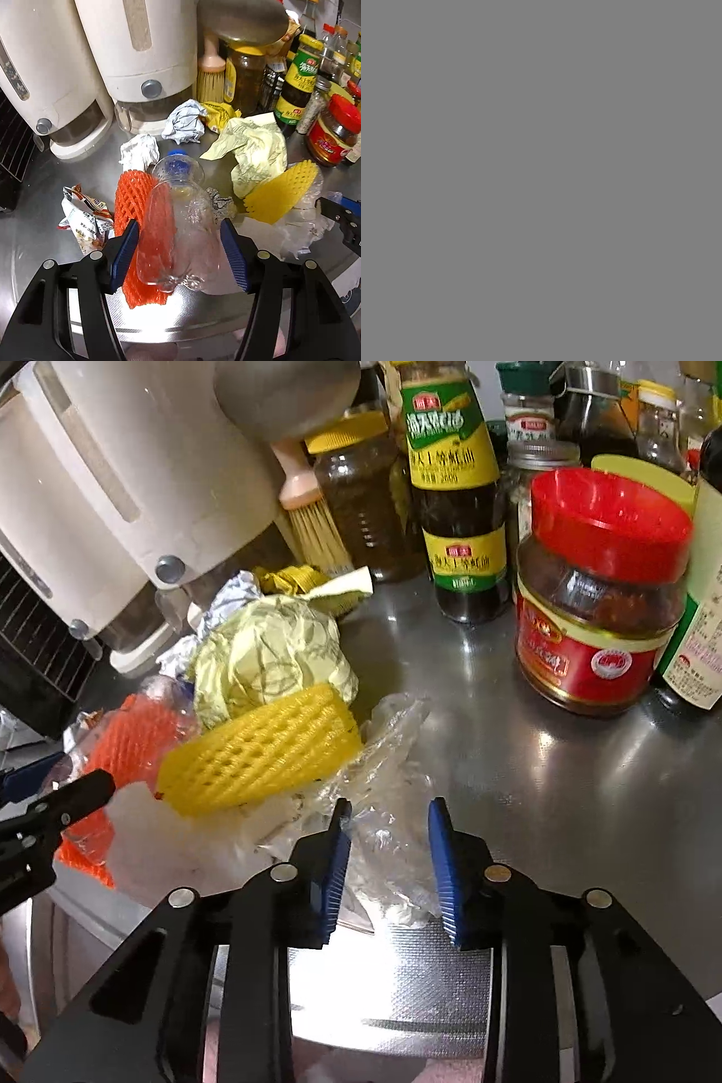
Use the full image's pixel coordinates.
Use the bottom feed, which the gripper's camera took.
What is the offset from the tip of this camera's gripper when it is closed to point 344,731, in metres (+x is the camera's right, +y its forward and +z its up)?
(-0.016, 0.005, 0.037)

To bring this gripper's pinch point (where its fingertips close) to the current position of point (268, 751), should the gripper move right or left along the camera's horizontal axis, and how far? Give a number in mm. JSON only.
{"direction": "left", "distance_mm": 46}

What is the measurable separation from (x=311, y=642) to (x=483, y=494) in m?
0.111

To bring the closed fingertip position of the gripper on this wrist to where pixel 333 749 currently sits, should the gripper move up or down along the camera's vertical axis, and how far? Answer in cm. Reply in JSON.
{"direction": "up", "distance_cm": 2.9}

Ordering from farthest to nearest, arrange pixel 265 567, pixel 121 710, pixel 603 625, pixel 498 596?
pixel 265 567 → pixel 121 710 → pixel 498 596 → pixel 603 625

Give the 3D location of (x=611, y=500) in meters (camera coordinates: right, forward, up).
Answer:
(0.078, 0.070, 0.073)

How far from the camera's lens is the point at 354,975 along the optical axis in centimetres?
12.2

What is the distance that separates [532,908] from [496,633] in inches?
6.90

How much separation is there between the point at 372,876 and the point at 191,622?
31.3cm

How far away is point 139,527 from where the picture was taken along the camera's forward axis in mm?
185

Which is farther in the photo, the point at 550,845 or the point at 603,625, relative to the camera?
the point at 550,845

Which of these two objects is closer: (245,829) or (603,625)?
(603,625)

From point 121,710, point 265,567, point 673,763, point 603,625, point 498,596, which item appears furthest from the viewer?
point 265,567

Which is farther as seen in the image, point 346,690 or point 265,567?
point 265,567

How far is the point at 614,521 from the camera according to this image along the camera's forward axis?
67 mm

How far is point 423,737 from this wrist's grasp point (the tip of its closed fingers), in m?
0.063

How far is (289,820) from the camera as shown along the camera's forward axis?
14.2 centimetres

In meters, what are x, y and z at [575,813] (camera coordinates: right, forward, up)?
(0.098, 0.130, -0.041)

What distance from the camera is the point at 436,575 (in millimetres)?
189

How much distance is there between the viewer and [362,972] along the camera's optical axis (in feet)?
0.400

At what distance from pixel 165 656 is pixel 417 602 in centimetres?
22.7

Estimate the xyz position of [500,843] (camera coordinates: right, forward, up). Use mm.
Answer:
(61, 135, -54)

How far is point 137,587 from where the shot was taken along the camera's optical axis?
11.29 inches

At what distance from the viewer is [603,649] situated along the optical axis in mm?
100

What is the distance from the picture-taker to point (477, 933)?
0.061 meters

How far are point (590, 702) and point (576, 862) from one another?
0.238 ft

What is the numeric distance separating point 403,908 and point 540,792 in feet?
0.268
